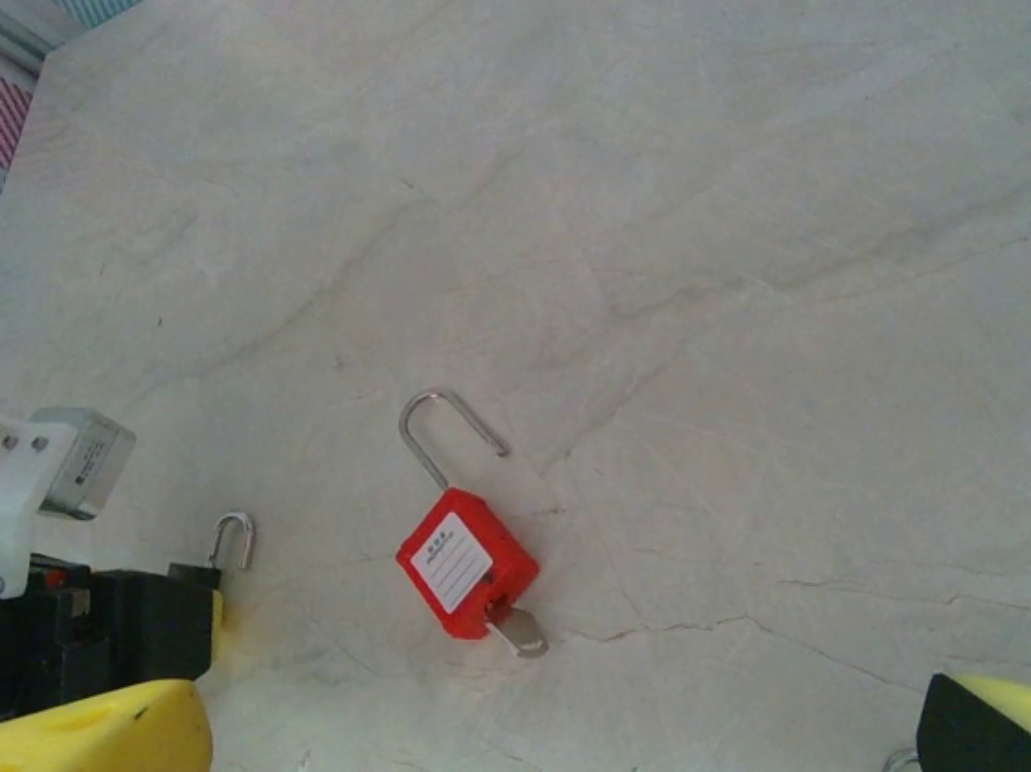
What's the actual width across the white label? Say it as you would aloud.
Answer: Three centimetres
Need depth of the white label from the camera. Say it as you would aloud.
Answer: Twenty-seven centimetres
